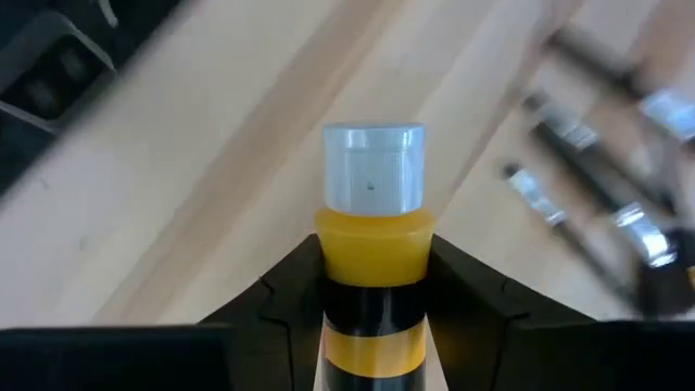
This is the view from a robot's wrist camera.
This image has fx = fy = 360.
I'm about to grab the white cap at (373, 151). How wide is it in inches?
1.0
